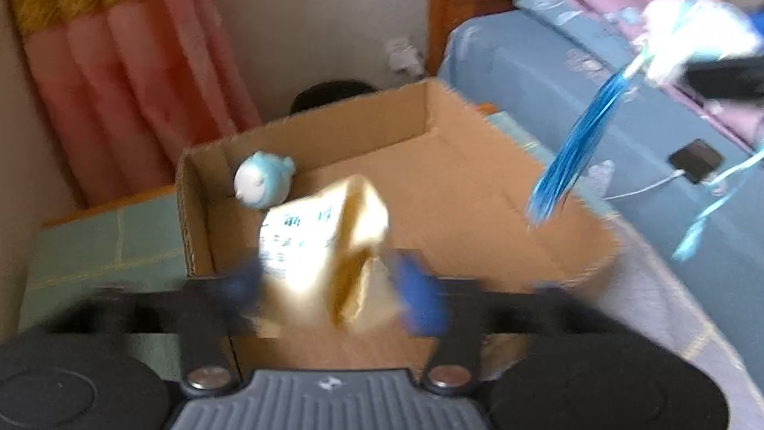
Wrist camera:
i need the depth for the pale yellow printed cloth pouch
approximately 0.122 meters
Looking at the picture, what's the actual width of the round blue plush?
approximately 0.048 meters
At what distance from the camera does the round blue plush appear?
approximately 0.329 meters
What's the z-distance of the blue sheet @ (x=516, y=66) from the camera?
approximately 0.821 meters
between the pink curtain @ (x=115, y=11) and the cardboard box which is further from camera
the pink curtain
